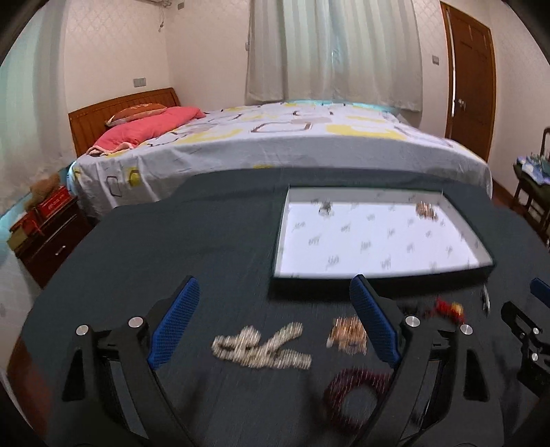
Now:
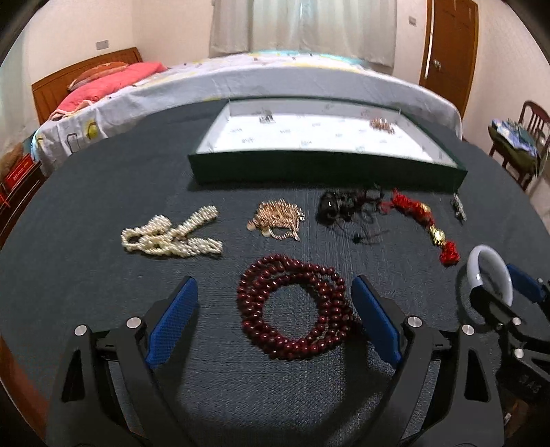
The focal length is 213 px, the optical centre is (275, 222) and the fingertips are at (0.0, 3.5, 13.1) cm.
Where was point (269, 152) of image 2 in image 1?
[343, 279]
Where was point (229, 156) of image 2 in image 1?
[309, 280]
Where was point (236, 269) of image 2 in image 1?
[319, 379]
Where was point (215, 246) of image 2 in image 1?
[303, 360]
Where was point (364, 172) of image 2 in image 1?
[416, 285]
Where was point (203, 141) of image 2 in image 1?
[278, 250]
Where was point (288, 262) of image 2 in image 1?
[360, 375]
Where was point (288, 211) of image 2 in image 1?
[357, 329]
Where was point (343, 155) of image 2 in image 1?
[400, 278]
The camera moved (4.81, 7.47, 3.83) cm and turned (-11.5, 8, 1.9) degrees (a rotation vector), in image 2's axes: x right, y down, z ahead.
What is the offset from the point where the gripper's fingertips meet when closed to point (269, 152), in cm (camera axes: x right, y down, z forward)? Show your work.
Same point in image 1: (343, 279)
Lens distortion: too large to triangulate
Depth ≈ 18.2 cm
Right of the camera ≈ -0.5 cm
Down from the camera ≈ -6.2 cm
Offset = (right, down, depth) - fingertips = (-0.5, -6.2, 18.2) - (0.0, 3.5, 13.1) = (-0.5, -9.7, 5.1) cm
Between the fingers? no
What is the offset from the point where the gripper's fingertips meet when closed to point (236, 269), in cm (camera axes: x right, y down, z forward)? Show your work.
Same point in image 1: (319, 379)
Lens distortion: too large to triangulate
Depth ≈ 14.2 cm
Right of the camera = (x - centre x) * depth / focal length = (236 - 275) * 14.2 / 213 = -2.6 cm
Down from the camera = (y - centre y) * depth / focal length = (269 - 222) * 14.2 / 213 = 3.1 cm
Offset = (right, down, depth) - fingertips = (-2.6, 3.1, 14.2) - (0.0, 3.5, 13.1) = (-2.6, -0.4, 1.1) cm
Between the fingers? maybe
